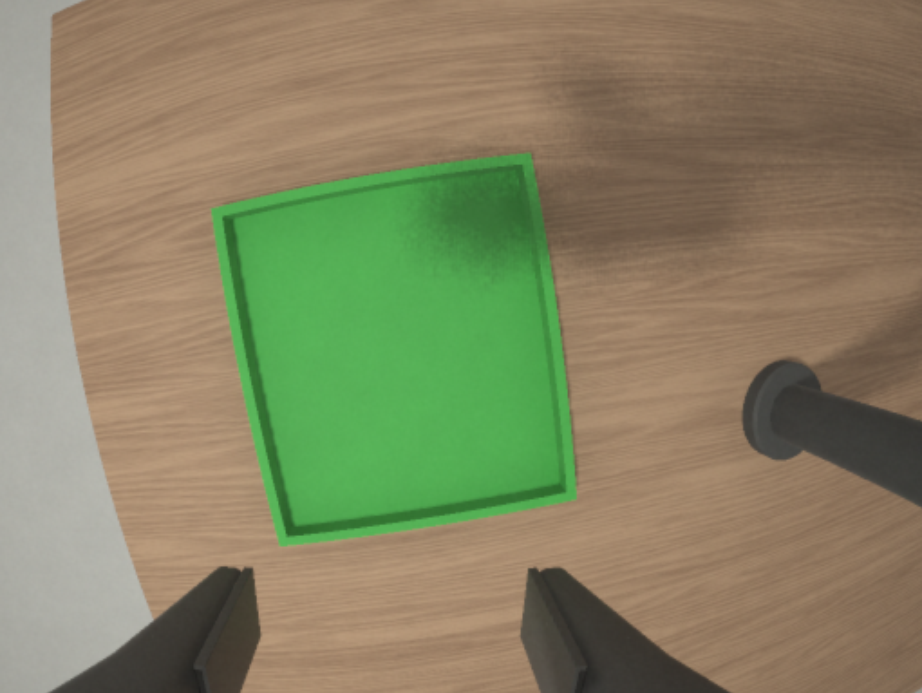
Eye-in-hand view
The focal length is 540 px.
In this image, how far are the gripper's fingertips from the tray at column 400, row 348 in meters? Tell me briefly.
Around 0.32 m, I'd say.

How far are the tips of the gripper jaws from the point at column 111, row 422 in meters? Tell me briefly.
approx 0.41 m

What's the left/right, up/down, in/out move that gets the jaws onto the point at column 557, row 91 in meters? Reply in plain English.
0.13 m right, 0.22 m up and 0.32 m forward, relative to the hand.

